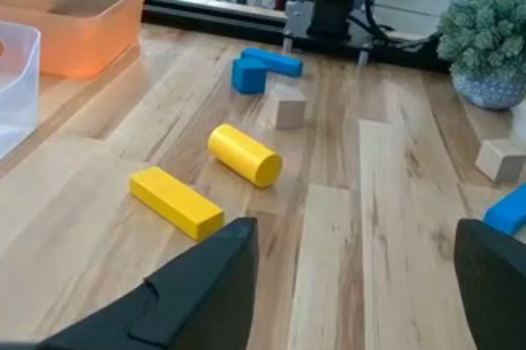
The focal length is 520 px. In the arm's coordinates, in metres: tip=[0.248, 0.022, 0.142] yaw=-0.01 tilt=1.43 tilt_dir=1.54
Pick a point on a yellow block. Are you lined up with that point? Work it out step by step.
Yellow block: pixel (163, 192)
Where the gripper would land if lowered vertically: below the picture
Gap right in the picture ≈ -0.101 m
Gap up in the picture ≈ 0.223 m
Picture right, in the arm's axes = (cos(yaw), sin(yaw)) = (cos(-0.01), sin(-0.01)) = (1.000, -0.010)
Picture up, in the arm's axes = (-sin(yaw), cos(yaw)) = (0.010, 1.000)
Move = gap right * picture right + gap up * picture up = -0.101 * (1.000, -0.010) + 0.223 * (0.010, 1.000) = (-0.099, 0.224) m
Target = tip + move = (0.248, 0.022) + (-0.099, 0.224) = (0.149, 0.246) m
Distance to move = sqrt((-0.099)^2 + 0.224^2) = 0.245 m
Lined up (within 0.02 m)? 0.245 >= 0.02, so no
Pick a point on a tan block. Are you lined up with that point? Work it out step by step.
Tan block: pixel (501, 159)
Where the gripper would land if lowered vertically: below the picture
Gap right in the picture ≈ 0.179 m
Gap up in the picture ≈ 0.334 m
Picture right, in the arm's axes = (cos(yaw), sin(yaw)) = (cos(-0.01), sin(-0.01)) = (1.000, -0.010)
Picture up, in the arm's axes = (-sin(yaw), cos(yaw)) = (0.010, 1.000)
Move = gap right * picture right + gap up * picture up = 0.179 * (1.000, -0.010) + 0.334 * (0.010, 1.000) = (0.182, 0.332) m
Target = tip + move = (0.248, 0.022) + (0.182, 0.332) = (0.430, 0.354) m
Distance to move = sqrt(0.182^2 + 0.332^2) = 0.379 m
Lined up (within 0.02 m)? 0.379 >= 0.02, so no
